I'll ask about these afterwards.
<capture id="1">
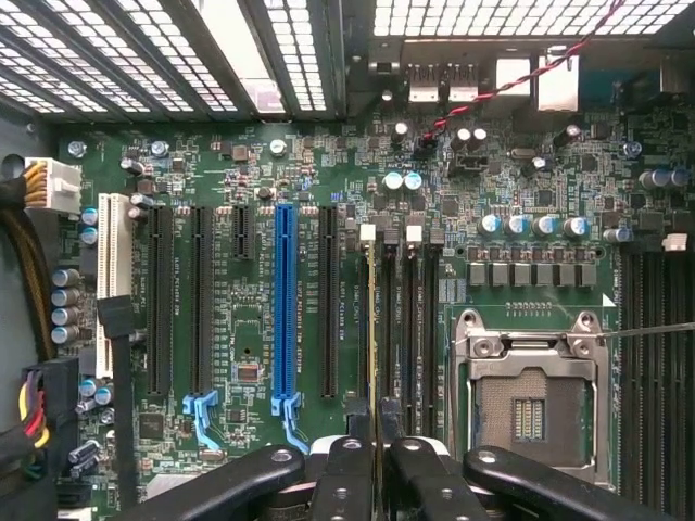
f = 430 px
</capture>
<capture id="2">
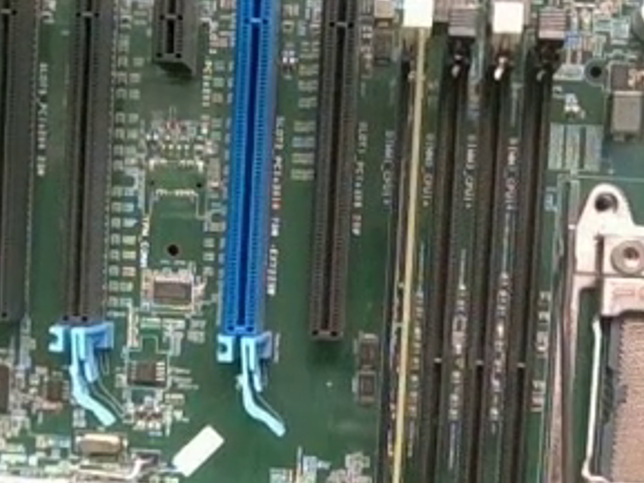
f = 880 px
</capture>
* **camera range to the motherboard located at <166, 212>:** 8.8 inches.
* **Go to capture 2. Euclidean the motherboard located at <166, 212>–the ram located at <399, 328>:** 2.6 inches.
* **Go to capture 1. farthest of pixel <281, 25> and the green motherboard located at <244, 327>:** The green motherboard located at <244, 327>.
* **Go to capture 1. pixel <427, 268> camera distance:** 8.0 inches.
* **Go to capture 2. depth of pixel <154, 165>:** 8.8 inches.
